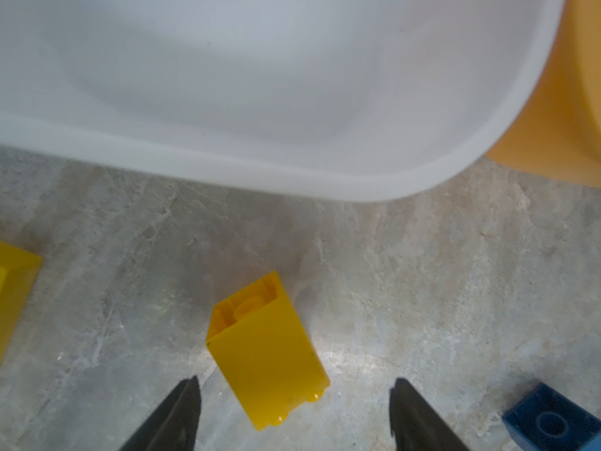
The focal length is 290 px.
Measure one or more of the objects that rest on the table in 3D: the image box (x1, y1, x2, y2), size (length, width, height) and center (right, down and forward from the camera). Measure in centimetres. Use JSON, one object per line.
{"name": "yellow toy brick", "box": [206, 272, 330, 430], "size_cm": [4.2, 3.2, 3.0], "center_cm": [-1.4, 4.5, 12.1]}

